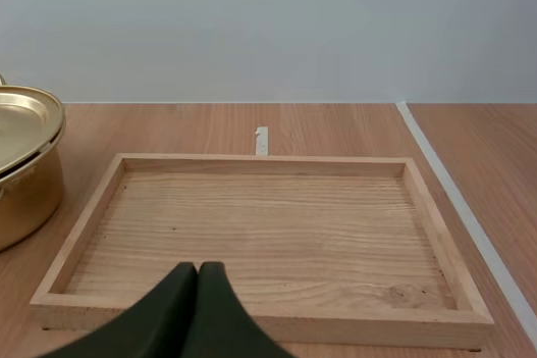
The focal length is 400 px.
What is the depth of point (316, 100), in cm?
47.5
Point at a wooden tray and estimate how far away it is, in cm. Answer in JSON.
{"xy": [337, 250], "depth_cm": 27.7}
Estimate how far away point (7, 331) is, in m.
0.24
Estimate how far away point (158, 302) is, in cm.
8.7
